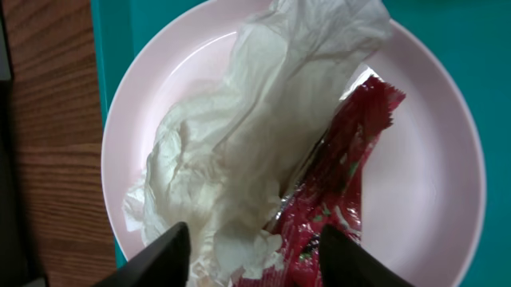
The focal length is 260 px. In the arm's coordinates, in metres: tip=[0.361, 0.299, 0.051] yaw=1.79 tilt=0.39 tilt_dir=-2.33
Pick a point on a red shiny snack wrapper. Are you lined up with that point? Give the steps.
Red shiny snack wrapper: at (327, 182)
Spot straight below the gripper: (254, 233)
Gap right in the image ≈ 0.026 m
Gap up in the image ≈ 0.017 m
Image right, in the arm's axes = (cos(yaw), sin(yaw)) = (cos(1.79), sin(1.79)) = (-0.217, 0.976)
Image up, in the arm's axes = (-sin(yaw), cos(yaw)) = (-0.976, -0.217)
Move = gap right × image right + gap up × image up = 0.026 × (-0.217, 0.976) + 0.017 × (-0.976, -0.217) = (-0.022, 0.022) m
Target = tip + move = (0.361, 0.299) + (-0.022, 0.022) = (0.339, 0.321) m
Distance to move = √((-0.022)² + 0.022²) = 0.031 m
Lined up (within 0.02 m)? 0.031 ≥ 0.02, so no
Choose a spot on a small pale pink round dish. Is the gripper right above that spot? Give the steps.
Small pale pink round dish: at (425, 174)
Spot straight below the gripper: (254, 233)
Gap right in the image ≈ 0.073 m
Gap up in the image ≈ 0.015 m
Image right, in the arm's axes = (cos(yaw), sin(yaw)) = (cos(1.79), sin(1.79)) = (-0.217, 0.976)
Image up, in the arm's axes = (-sin(yaw), cos(yaw)) = (-0.976, -0.217)
Move = gap right × image right + gap up × image up = 0.073 × (-0.217, 0.976) + 0.015 × (-0.976, -0.217) = (-0.030, 0.068) m
Target = tip + move = (0.361, 0.299) + (-0.030, 0.068) = (0.331, 0.367) m
Distance to move = √((-0.030)² + 0.068²) = 0.074 m
Lined up (within 0.02 m)? 0.074 ≥ 0.02, so no
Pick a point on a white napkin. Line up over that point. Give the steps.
White napkin: at (238, 132)
Spot straight below the gripper: (254, 233)
Gap right in the image ≈ -0.008 m
Gap up in the image ≈ 0.038 m
Image right, in the arm's axes = (cos(yaw), sin(yaw)) = (cos(1.79), sin(1.79)) = (-0.217, 0.976)
Image up, in the arm's axes = (-sin(yaw), cos(yaw)) = (-0.976, -0.217)
Move = gap right × image right + gap up × image up = -0.008 × (-0.217, 0.976) + 0.038 × (-0.976, -0.217) = (-0.035, -0.016) m
Target = tip + move = (0.361, 0.299) + (-0.035, -0.016) = (0.326, 0.283) m
Distance to move = √((-0.035)² + (-0.016)²) = 0.038 m
Lined up before moving (within 0.02 m)? 0.038 ≥ 0.02, so no
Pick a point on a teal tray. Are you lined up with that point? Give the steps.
Teal tray: at (460, 27)
Spot straight below the gripper: (254, 233)
Gap right in the image ≈ 0.087 m
Gap up in the image ≈ 0.087 m
Image right, in the arm's axes = (cos(yaw), sin(yaw)) = (cos(1.79), sin(1.79)) = (-0.217, 0.976)
Image up, in the arm's axes = (-sin(yaw), cos(yaw)) = (-0.976, -0.217)
Move = gap right × image right + gap up × image up = 0.087 × (-0.217, 0.976) + 0.087 × (-0.976, -0.217) = (-0.104, 0.066) m
Target = tip + move = (0.361, 0.299) + (-0.104, 0.066) = (0.257, 0.365) m
Distance to move = √((-0.104)² + 0.066²) = 0.123 m
Lined up (within 0.02 m)? 0.123 ≥ 0.02, so no
